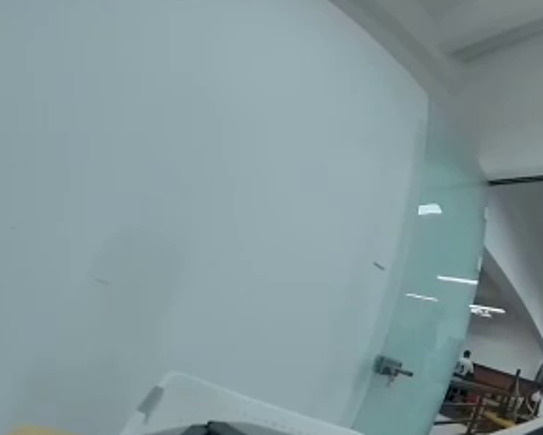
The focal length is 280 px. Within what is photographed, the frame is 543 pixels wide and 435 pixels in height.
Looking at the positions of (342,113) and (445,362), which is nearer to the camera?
(342,113)

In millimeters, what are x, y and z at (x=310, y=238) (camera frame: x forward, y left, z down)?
(1092, -146, 76)

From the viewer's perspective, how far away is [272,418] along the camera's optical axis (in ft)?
1.319

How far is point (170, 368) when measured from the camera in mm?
758

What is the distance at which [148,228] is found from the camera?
77.8 cm

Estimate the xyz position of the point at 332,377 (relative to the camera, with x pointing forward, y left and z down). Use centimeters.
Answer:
(111.3, -28.9, 67.1)

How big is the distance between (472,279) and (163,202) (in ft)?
6.085

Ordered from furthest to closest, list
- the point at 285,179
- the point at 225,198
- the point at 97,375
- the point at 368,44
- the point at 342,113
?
the point at 368,44
the point at 342,113
the point at 285,179
the point at 225,198
the point at 97,375

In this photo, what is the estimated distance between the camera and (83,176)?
0.697 meters

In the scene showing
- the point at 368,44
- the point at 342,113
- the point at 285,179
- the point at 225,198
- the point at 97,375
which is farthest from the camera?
the point at 368,44

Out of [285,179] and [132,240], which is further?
[285,179]

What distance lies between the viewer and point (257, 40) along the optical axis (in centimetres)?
106.4

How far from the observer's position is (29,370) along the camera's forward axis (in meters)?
0.533

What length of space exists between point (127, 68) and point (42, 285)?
0.701 m

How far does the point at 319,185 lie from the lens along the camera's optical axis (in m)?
1.141

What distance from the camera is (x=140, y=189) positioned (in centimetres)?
77.9

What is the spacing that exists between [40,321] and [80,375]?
0.201m

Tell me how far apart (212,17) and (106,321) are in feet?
3.628

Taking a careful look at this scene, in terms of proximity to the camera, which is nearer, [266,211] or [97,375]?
[97,375]

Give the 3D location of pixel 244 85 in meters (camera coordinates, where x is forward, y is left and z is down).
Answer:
(1.007, 0.083, -0.471)

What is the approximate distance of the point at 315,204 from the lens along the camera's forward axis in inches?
44.12

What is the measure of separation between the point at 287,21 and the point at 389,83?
24.85 inches

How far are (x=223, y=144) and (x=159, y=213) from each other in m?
0.317
